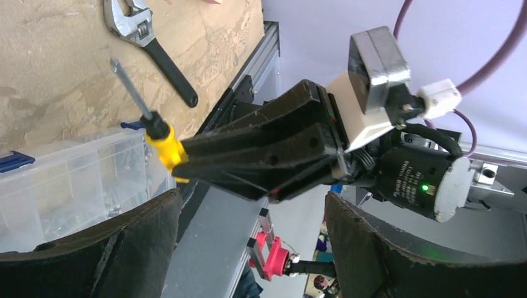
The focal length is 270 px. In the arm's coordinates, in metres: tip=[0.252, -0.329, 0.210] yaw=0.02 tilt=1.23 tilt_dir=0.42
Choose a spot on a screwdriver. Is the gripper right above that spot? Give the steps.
Screwdriver: at (160, 136)
Where the gripper would land: (24, 140)
Error right in the picture: about 0.012 m
Error up in the picture: about 0.018 m
Picture right, in the arm's axes = (cos(yaw), sin(yaw)) = (cos(0.02), sin(0.02)) = (1.000, 0.020)
Picture up, in the arm's axes = (-sin(yaw), cos(yaw)) = (-0.020, 1.000)
Move = error right * picture right + error up * picture up = 0.012 * (1.000, 0.020) + 0.018 * (-0.020, 1.000) = (0.012, 0.018) m
Goal = tip + move = (0.252, -0.329) + (0.012, 0.018) = (0.264, -0.311) m
Length of the move = sqrt(0.012^2 + 0.018^2) = 0.022 m
Lined up (within 0.02 m)? 0.022 >= 0.02, so no
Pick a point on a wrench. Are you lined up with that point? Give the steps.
Wrench: at (130, 26)
Where the gripper would land: (24, 140)
Error right in the picture: about 0.115 m
Error up in the picture: about 0.079 m
Picture right, in the arm's axes = (cos(yaw), sin(yaw)) = (cos(0.02), sin(0.02)) = (1.000, 0.020)
Picture up, in the arm's axes = (-sin(yaw), cos(yaw)) = (-0.020, 1.000)
Move = error right * picture right + error up * picture up = 0.115 * (1.000, 0.020) + 0.079 * (-0.020, 1.000) = (0.113, 0.081) m
Goal = tip + move = (0.252, -0.329) + (0.113, 0.081) = (0.365, -0.248) m
Length of the move = sqrt(0.113^2 + 0.081^2) = 0.139 m
Lined up (within 0.02 m)? 0.139 >= 0.02, so no
